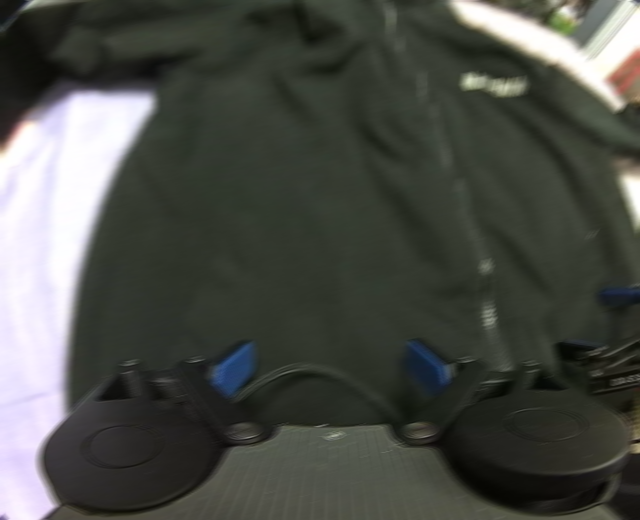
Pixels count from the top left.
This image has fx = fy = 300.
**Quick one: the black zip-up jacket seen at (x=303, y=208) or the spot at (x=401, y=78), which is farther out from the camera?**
the spot at (x=401, y=78)

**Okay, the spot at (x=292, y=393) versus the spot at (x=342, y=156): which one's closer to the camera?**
the spot at (x=292, y=393)

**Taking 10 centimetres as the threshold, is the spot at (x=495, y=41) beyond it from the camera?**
yes

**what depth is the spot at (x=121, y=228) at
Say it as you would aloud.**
sixteen centimetres

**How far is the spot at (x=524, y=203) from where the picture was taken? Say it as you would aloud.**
twenty-two centimetres

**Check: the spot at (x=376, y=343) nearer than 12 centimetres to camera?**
no

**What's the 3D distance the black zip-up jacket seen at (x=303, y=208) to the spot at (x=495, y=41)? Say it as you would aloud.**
thirty-four centimetres

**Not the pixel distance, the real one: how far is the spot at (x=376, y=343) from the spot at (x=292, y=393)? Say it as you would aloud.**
five centimetres

